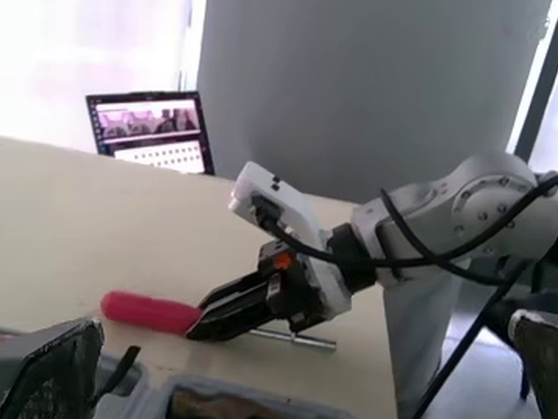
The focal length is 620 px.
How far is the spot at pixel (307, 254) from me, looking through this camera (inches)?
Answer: Approximately 14.9 in.
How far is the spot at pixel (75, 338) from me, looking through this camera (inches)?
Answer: Approximately 3.5 in.
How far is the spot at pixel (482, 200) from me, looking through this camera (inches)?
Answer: Approximately 14.7 in.
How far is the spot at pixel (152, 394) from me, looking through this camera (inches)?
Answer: Approximately 12.8 in.
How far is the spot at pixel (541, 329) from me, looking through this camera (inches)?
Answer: Approximately 3.7 in.
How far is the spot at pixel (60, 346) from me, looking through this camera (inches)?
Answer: Approximately 3.2 in.
